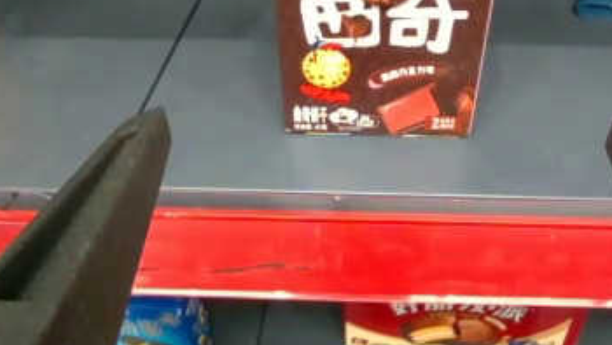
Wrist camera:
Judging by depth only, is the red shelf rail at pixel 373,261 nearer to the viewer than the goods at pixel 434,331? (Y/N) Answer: Y.
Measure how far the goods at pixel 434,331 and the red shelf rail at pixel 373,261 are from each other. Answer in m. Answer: I get 0.401 meters.
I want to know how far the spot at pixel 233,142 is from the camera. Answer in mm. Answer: 290 millimeters.
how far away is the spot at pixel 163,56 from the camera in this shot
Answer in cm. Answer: I'd say 35.4 centimeters.
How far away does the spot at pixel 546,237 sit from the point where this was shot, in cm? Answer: Close to 24.1 centimeters.
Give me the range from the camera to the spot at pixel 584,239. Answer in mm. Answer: That's 239 millimeters.
